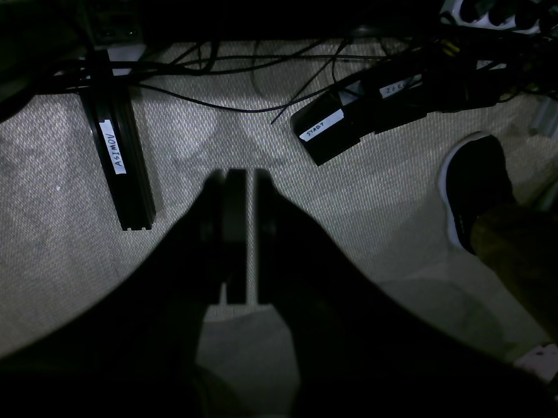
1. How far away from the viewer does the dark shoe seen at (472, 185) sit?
About 63.5 cm
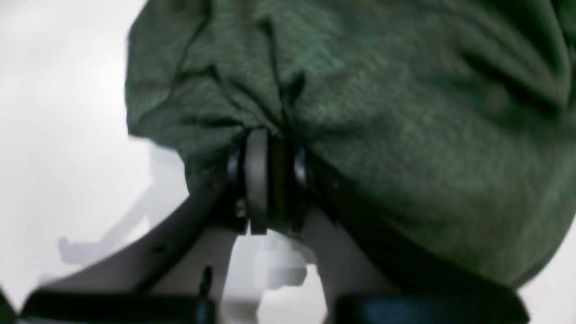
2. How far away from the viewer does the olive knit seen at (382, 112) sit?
About 11.0 cm
